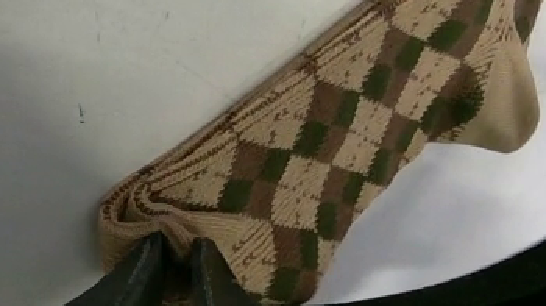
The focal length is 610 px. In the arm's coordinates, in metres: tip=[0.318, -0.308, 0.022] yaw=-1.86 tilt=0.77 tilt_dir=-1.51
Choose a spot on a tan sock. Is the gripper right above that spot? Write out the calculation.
Tan sock: pixel (426, 63)
Spot straight below the gripper: (172, 247)
Gap right in the image ≈ 0.105 m
Gap up in the image ≈ 0.016 m
Image right, in the arm's axes = (cos(yaw), sin(yaw)) = (cos(-1.86), sin(-1.86)) = (-0.285, -0.958)
Image up, in the arm's axes = (-sin(yaw), cos(yaw)) = (0.958, -0.285)
Move = gap right · image right + gap up · image up = 0.105 · (-0.285, -0.958) + 0.016 · (0.958, -0.285) = (-0.015, -0.105) m
Target = tip + move = (0.318, -0.308) + (-0.015, -0.105) = (0.303, -0.413) m
Distance to move = √((-0.015)² + (-0.105)²) = 0.106 m
Lined up (within 0.02 m)? 0.106 ≥ 0.02, so no
